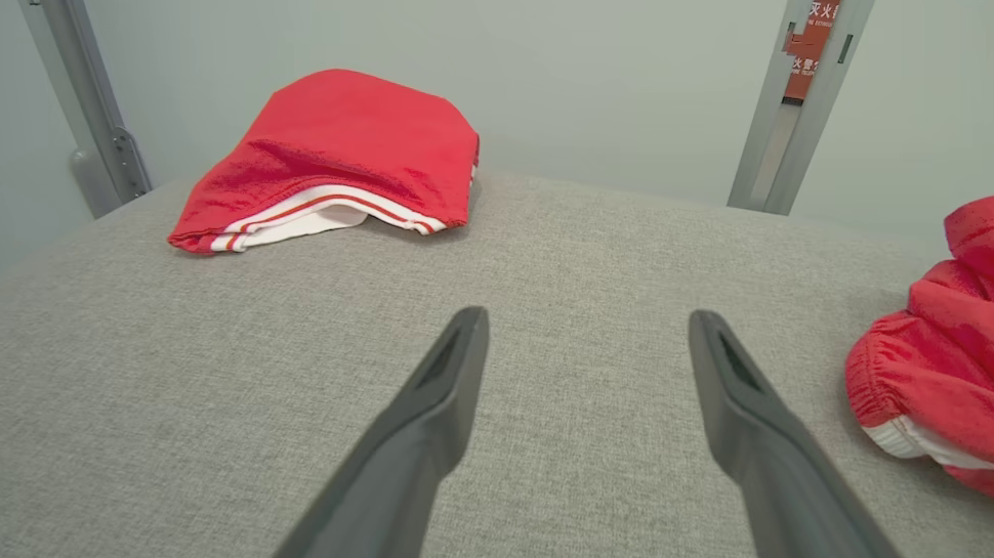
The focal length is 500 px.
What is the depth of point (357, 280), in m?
0.292
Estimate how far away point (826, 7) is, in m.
0.608
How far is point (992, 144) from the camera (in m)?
0.672
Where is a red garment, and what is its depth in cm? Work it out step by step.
Pixel: (356, 148)
Edge pixels: (214, 167), (478, 142)
Size in pixels = sqrt((478 - 214)^2 + (167 - 142)^2) = 265 px
Actual size: about 17.5 cm
Distance from the camera = focal length * actual size / size in pixels = 500 * 17.5 / 265 = 33.0 cm
